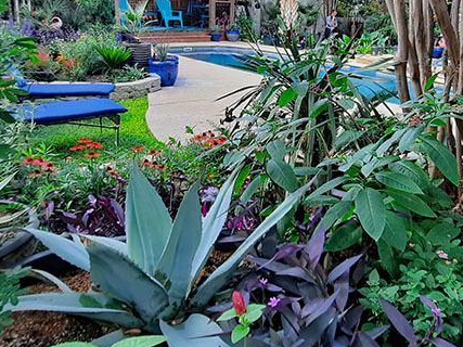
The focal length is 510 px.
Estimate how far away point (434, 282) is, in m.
1.848
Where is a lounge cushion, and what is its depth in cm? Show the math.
Pixel: (67, 111)
Edge pixels: (14, 114), (128, 108)
Span in pixels = √((128 - 14)² + (114 - 108)²) = 114 px
True span ≈ 98.3 cm
Distance from the camera = focal length · true span / span in pixels = 510 · 98.3 / 114 = 439.8 cm
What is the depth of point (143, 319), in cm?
185.0
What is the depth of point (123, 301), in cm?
186.6
